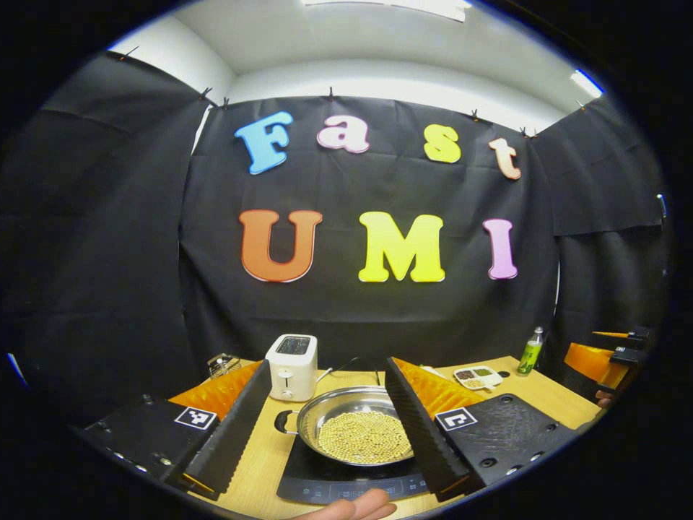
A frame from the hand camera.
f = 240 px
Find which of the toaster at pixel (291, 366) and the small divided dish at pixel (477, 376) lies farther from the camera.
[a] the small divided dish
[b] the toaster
a

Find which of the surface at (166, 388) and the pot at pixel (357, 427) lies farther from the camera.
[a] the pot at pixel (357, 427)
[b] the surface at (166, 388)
b

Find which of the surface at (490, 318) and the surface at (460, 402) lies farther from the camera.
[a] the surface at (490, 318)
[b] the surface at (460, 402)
a

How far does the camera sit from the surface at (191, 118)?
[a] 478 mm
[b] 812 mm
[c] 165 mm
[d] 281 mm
b

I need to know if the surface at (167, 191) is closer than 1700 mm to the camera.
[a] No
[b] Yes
b

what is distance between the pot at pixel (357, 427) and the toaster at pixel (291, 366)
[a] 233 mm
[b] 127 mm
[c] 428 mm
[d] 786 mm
a

